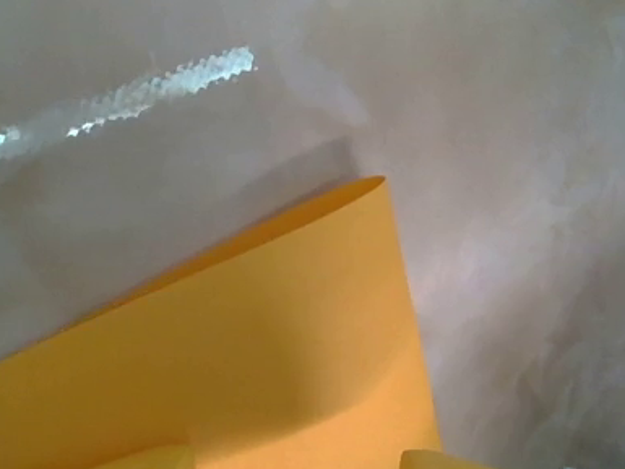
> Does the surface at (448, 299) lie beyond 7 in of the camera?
No.
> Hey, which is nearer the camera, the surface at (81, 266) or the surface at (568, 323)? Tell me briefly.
Should be the surface at (81, 266).
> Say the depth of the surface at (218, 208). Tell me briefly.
3.5 in or so.
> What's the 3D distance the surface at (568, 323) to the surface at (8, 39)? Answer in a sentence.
It's about 5.3 in.
